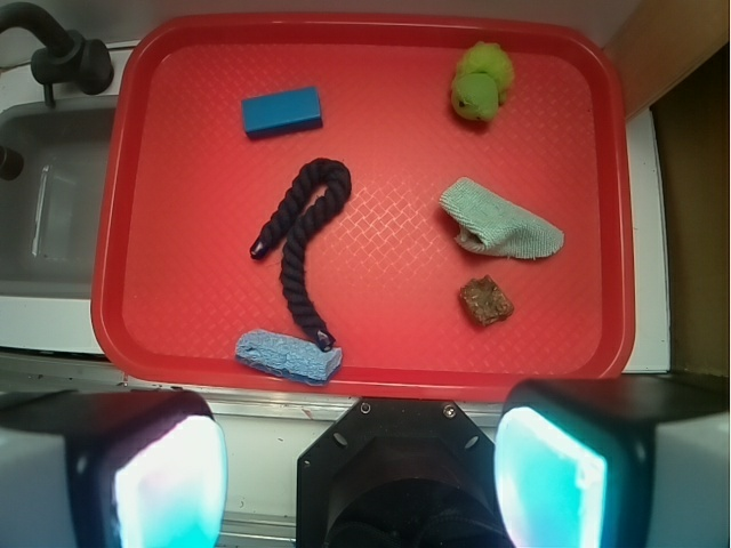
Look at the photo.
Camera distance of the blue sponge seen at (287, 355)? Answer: about 10.4 inches
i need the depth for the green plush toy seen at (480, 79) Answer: about 10.7 inches
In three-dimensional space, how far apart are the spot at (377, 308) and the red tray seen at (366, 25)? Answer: about 8.9 inches
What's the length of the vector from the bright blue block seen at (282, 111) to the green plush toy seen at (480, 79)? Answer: about 5.9 inches
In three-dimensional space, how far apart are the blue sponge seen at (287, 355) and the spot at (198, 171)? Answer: about 6.4 inches
